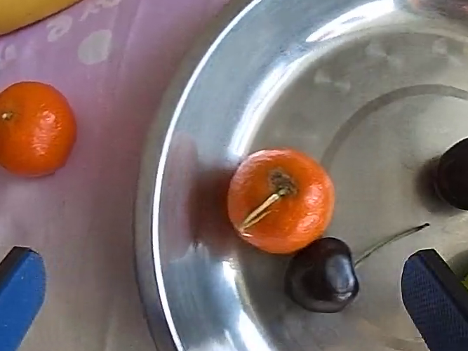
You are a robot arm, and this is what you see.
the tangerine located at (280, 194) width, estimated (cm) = 4.1
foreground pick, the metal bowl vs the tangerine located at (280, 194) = tangerine
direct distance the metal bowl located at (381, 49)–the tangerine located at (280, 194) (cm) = 9.7
